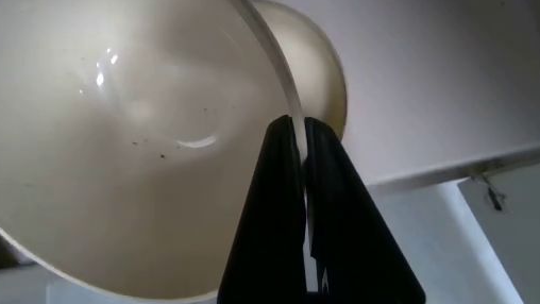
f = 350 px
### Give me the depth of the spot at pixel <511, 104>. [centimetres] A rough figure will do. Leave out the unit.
20

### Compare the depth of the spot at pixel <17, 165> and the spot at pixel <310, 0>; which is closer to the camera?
spot at pixel <17, 165>

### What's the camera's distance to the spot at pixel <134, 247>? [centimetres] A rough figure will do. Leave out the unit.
18

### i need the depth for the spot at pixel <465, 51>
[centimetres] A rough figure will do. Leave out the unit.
22

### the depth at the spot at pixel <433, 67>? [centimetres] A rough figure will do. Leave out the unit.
22

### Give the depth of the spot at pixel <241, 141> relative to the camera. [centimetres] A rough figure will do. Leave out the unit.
18

